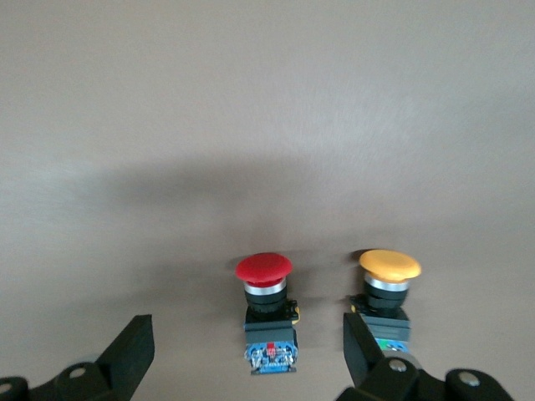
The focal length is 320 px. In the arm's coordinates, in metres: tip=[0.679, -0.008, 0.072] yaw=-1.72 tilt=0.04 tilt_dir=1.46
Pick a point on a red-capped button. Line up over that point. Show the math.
Red-capped button: pixel (259, 269)
Where the gripper would land: (255, 285)
Error right in the picture ≈ 0.003 m
Error up in the picture ≈ 0.009 m
Picture right, in the arm's axes = (cos(yaw), sin(yaw)) = (cos(-1.72), sin(-1.72)) = (-0.149, -0.989)
Picture up, in the arm's axes = (-sin(yaw), cos(yaw)) = (0.989, -0.149)
Move = error right · picture right + error up · picture up = 0.003 · (-0.149, -0.989) + 0.009 · (0.989, -0.149) = (0.008, -0.004) m
Target = tip + move = (0.679, -0.008) + (0.008, -0.004) = (0.687, -0.012) m
Distance to move = √(0.008² + (-0.004)²) = 0.009 m
Lined up to begin with (within 0.02 m)? 0.009 < 0.02, so yes
